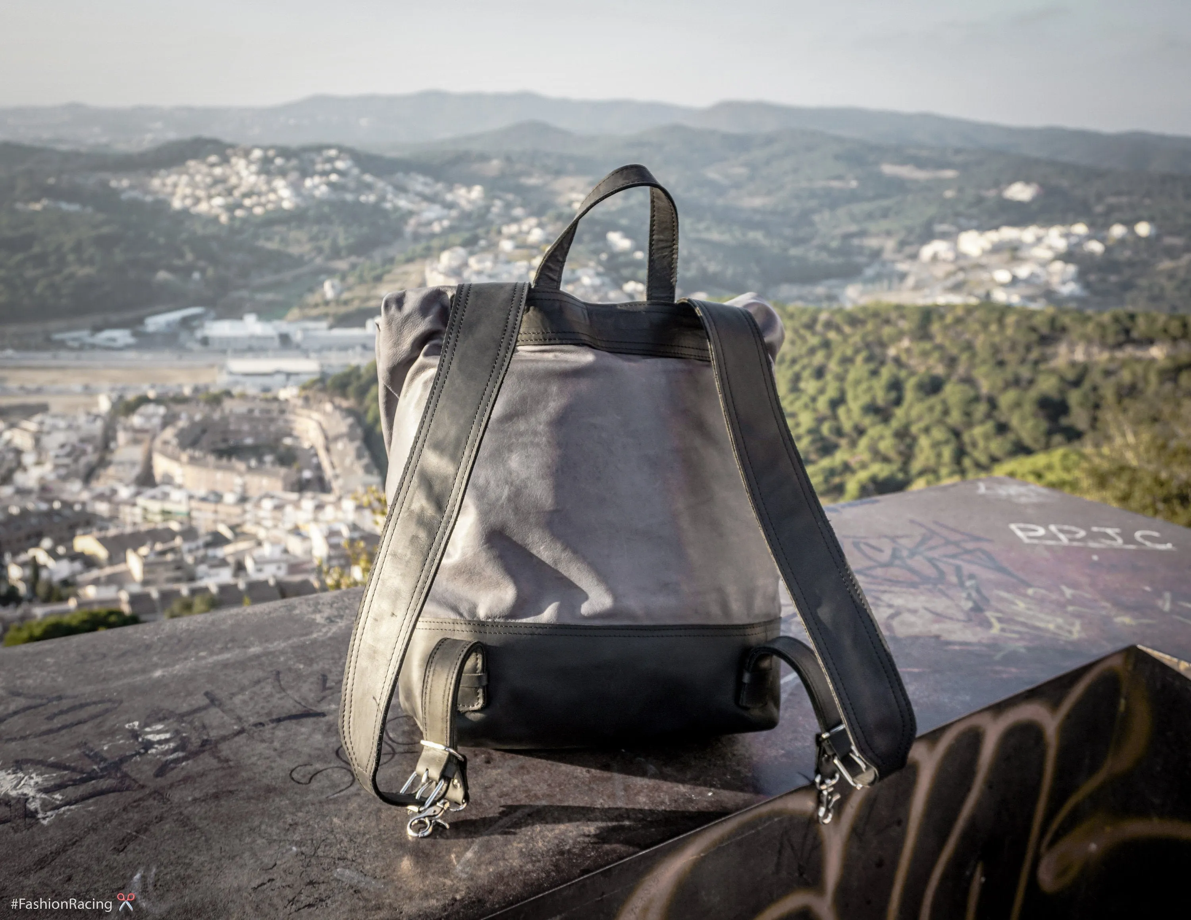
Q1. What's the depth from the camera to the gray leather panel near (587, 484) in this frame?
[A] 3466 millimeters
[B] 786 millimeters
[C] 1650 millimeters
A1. B

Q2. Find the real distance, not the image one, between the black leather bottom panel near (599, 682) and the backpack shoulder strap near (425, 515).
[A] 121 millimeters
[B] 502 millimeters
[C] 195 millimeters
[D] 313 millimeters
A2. C

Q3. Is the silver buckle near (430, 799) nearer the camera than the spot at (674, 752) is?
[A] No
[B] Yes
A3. B

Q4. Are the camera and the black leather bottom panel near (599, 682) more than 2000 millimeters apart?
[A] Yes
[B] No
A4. B

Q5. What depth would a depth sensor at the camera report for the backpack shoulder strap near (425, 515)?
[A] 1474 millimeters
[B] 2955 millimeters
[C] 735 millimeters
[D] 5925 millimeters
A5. C

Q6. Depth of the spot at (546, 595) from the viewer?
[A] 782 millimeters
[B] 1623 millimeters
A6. A

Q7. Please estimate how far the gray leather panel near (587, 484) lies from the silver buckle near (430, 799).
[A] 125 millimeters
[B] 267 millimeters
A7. B

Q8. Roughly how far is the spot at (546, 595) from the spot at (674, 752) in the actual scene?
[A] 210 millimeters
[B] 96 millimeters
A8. A

